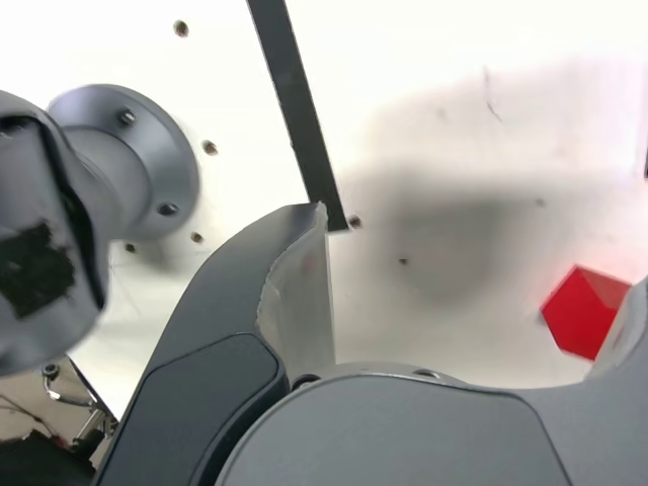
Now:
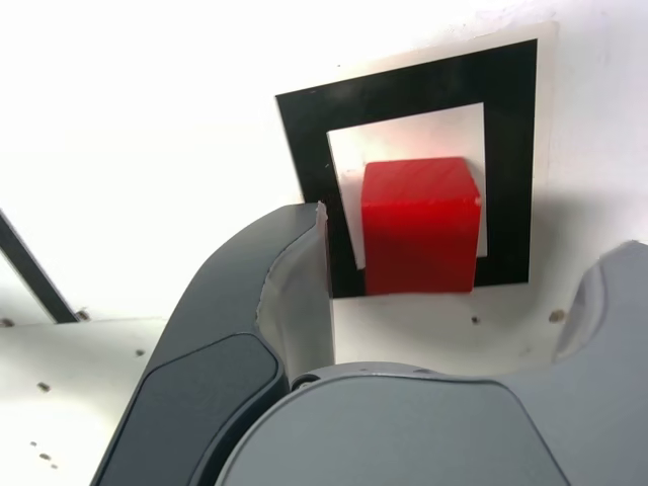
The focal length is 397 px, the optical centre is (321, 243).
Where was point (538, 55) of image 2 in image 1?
out of view
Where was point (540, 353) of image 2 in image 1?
out of view
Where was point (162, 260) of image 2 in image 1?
[473, 149]
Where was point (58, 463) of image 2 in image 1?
hidden
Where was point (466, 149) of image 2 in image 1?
out of view
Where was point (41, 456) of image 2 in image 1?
hidden
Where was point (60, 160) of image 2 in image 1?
[405, 42]
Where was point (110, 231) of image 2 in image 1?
[428, 119]
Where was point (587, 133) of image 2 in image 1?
out of view
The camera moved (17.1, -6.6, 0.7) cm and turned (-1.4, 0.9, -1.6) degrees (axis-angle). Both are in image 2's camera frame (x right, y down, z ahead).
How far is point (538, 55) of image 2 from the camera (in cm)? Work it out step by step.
Same point in image 1: out of view, so can't triangulate
Estimated depth ≈ 13.9 cm
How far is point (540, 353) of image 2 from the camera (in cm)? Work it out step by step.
Same point in image 1: out of view, so can't triangulate
Estimated depth ≈ 20.9 cm
